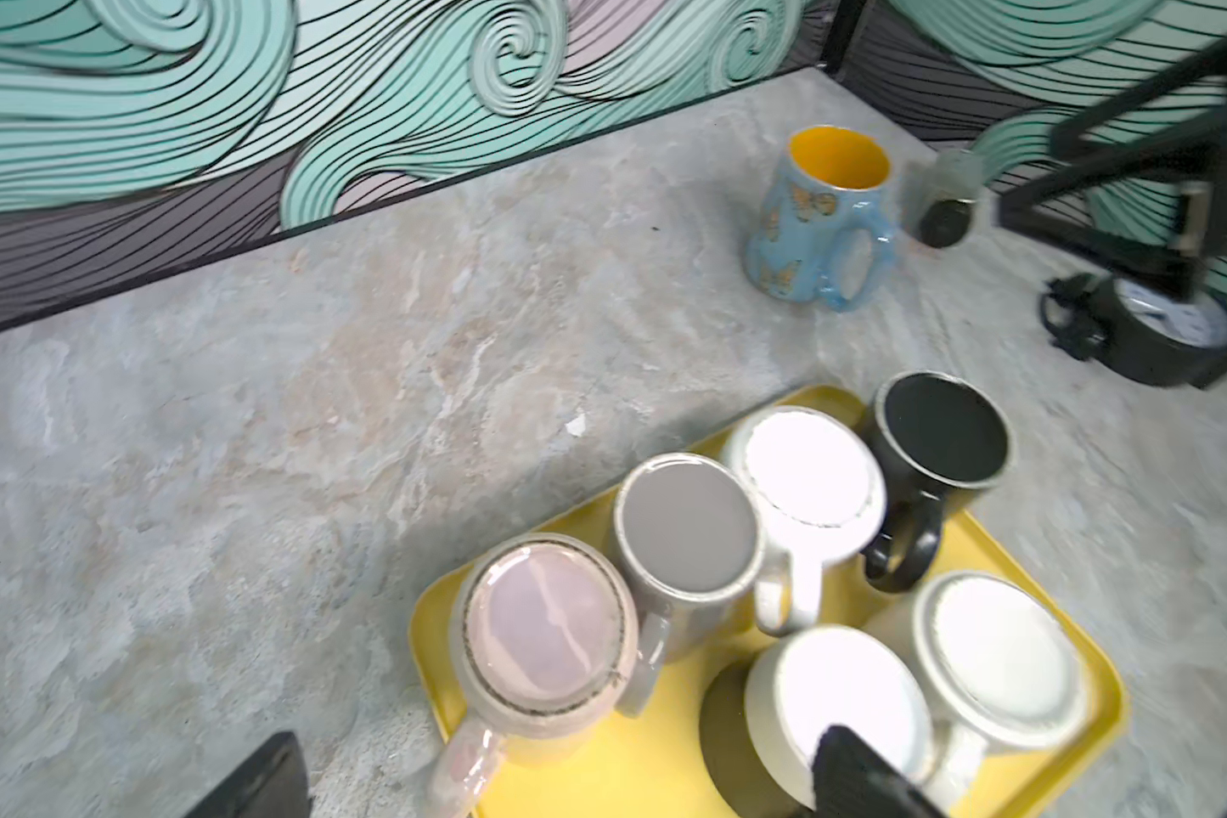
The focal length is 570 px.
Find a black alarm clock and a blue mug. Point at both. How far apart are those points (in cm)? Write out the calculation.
Black alarm clock: at (1166, 342), depth ≈ 47.0 cm
Blue mug: at (820, 205), depth ≈ 44.9 cm
Offset across the image ≈ 31.0 cm
Depth offset = 47.0 - 44.9 = 2.1 cm
Total distance = sqrt(offset across the image^2 + depth offset^2) = sqrt(31.0^2 + 2.1^2) = 31.1 cm
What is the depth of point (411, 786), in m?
0.322
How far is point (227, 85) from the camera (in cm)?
48.3
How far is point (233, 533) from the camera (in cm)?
39.7
